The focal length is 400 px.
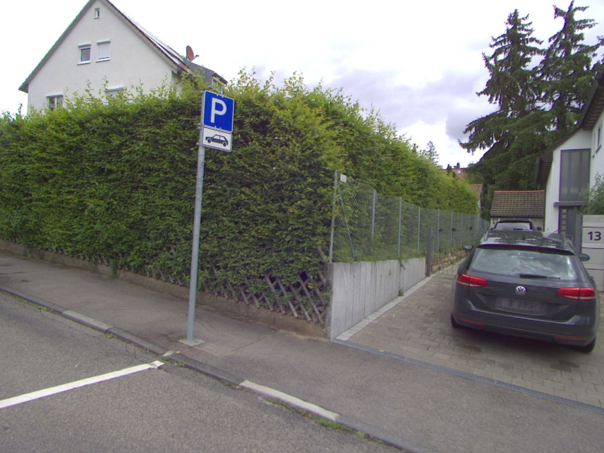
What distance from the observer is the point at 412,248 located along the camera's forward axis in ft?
40.4

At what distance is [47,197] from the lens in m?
8.33

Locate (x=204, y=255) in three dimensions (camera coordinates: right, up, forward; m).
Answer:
(-1.59, -0.46, 6.46)

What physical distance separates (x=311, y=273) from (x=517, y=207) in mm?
27257

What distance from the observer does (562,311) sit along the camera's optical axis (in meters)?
4.82

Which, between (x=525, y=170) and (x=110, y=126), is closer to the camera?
(x=110, y=126)

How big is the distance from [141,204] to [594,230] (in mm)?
9400

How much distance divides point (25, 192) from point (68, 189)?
1963 mm

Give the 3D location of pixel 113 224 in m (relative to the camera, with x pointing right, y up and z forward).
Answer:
(-3.56, 0.04, 7.39)

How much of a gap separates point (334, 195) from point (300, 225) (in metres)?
0.66

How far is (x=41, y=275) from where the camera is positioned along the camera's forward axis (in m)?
7.49

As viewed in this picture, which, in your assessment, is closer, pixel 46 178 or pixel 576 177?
pixel 46 178

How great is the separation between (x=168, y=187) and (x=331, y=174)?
9.42 feet

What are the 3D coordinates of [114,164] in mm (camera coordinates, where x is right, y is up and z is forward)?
(-3496, 1109, 7324)

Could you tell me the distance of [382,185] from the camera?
32.5 feet

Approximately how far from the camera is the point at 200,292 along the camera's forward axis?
21.3 feet

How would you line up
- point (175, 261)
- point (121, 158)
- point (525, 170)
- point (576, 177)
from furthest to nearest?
point (525, 170)
point (576, 177)
point (121, 158)
point (175, 261)

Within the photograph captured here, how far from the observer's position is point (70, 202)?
312 inches

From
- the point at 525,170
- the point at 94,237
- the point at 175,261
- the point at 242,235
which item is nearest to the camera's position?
the point at 242,235

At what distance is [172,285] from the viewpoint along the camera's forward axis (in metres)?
6.89

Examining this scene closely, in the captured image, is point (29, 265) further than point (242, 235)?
Yes

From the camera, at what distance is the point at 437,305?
25.5ft

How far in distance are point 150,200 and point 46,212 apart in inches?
135
